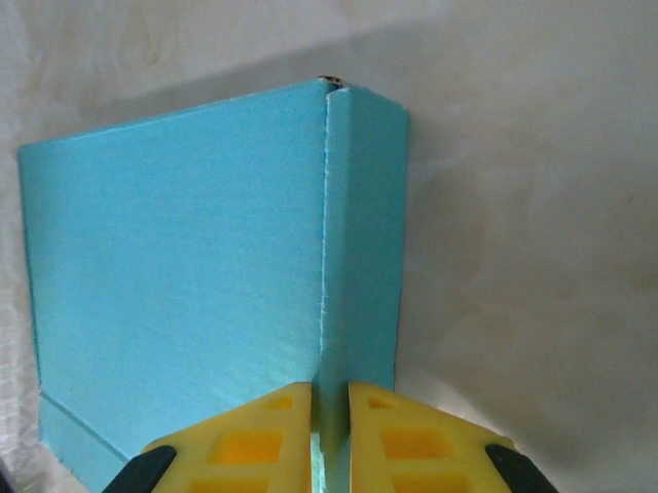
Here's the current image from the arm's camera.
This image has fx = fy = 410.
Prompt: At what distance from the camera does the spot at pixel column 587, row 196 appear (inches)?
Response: 3 inches

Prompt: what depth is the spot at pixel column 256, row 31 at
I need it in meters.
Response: 0.13 meters

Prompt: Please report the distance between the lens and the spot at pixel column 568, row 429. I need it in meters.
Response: 0.08 meters

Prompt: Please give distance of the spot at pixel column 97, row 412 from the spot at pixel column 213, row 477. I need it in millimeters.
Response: 149 millimeters

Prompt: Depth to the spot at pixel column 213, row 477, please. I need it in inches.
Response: 2 inches

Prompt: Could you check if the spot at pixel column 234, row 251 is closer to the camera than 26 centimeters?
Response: yes

